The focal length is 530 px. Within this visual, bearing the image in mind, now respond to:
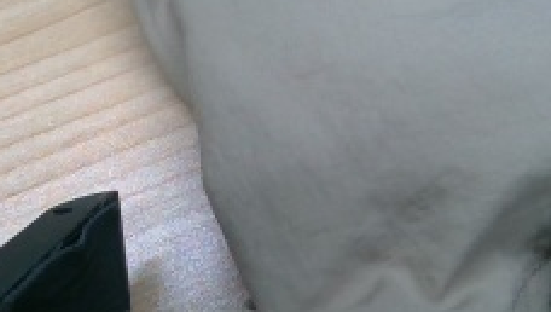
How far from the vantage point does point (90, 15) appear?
14.1 cm

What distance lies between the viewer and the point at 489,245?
9.2 cm

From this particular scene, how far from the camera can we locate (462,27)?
0.361ft

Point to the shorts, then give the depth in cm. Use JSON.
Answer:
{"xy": [404, 204], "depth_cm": 9.4}

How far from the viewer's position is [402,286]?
0.089 meters

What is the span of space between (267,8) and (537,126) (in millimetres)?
60

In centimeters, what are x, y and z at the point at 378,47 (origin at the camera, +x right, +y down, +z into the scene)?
(2.1, -2.2, 10.7)

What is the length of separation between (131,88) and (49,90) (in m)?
0.020

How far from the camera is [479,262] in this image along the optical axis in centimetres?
9.1

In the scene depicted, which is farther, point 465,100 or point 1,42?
point 1,42

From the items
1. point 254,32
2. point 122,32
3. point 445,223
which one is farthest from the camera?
point 122,32

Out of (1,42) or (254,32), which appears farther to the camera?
(1,42)

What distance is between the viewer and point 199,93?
0.105 m

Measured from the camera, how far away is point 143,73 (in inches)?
4.98

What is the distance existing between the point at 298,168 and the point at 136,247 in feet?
0.127

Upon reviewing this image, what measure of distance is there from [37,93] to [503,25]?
10.7cm

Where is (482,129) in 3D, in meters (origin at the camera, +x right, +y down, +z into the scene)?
(0.039, -0.005, 0.097)

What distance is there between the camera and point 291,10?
0.378 ft
